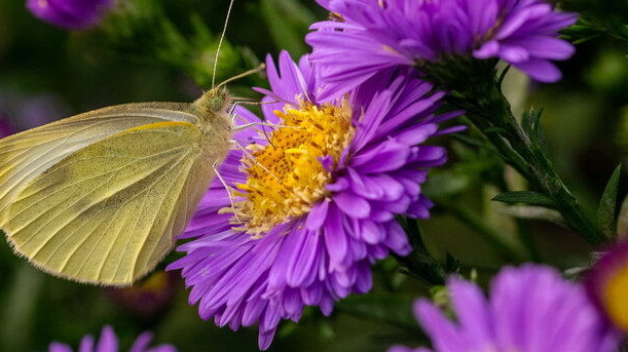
Does the purple aster flower at pixel x=310, y=196 appear deeper in the image than the butterfly? Return a boolean. false
Does the surface at x=365, y=31 appear deeper in the image than the surface at x=169, y=157? Return a boolean. false
Depth to the yellow pollen disc at pixel x=293, y=165, please. Measure in inches. Reply in plain English. 6.4 inches.
The butterfly at pixel x=102, y=184 to the purple aster flower at pixel x=310, y=196, how far in inches? Reply in plain English. About 1.4 inches apart.
